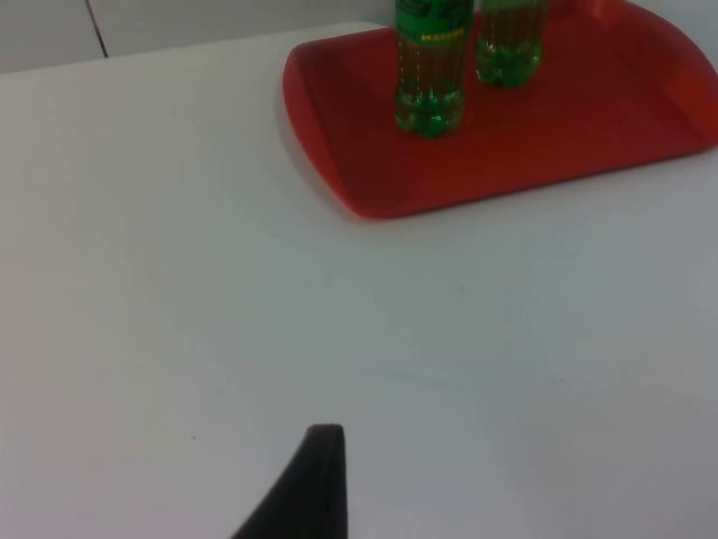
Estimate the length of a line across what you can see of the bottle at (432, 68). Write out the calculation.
True size ≈ 5.3 cm
Endpoints: (399, 68), (463, 69)
Size in the image = √((463 − 399)² + (69 − 68)²) = 64 px
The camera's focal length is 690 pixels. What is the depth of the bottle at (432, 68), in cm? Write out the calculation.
Depth = focal length × true size / size in the image = 690 × 5.3 / 64 = 57.1 cm
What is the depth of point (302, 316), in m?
0.495
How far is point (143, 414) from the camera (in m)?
0.446
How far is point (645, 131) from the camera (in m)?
0.617
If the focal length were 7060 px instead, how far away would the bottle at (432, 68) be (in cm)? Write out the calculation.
Depth = focal length × true size / size in the image = 7060 × 5.3 / 64 = 584.7 cm
